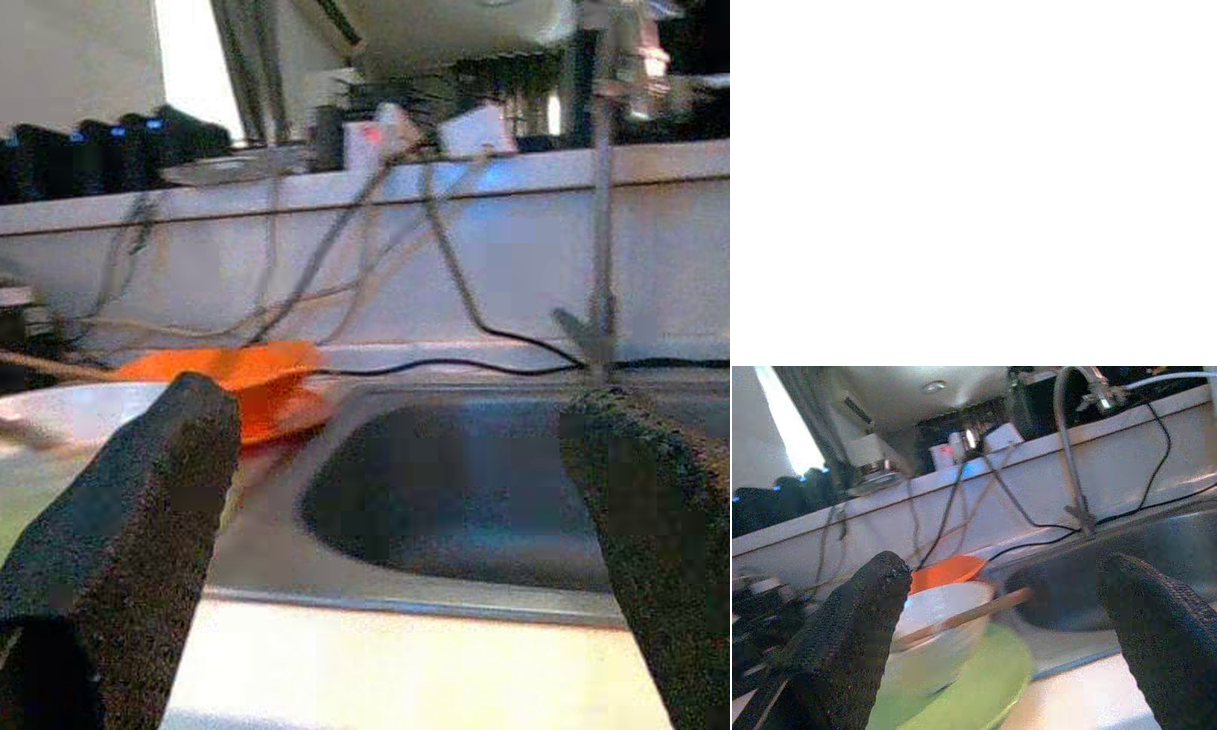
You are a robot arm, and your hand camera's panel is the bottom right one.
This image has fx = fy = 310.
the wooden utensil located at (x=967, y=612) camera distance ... 0.23m
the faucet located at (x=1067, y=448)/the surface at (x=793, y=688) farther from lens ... the faucet located at (x=1067, y=448)
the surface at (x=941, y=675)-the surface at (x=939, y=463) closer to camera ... the surface at (x=941, y=675)
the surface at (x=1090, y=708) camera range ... 0.21m
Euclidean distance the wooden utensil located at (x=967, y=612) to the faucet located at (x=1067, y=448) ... 0.52m
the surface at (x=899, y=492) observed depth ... 0.66m
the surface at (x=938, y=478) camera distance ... 0.66m
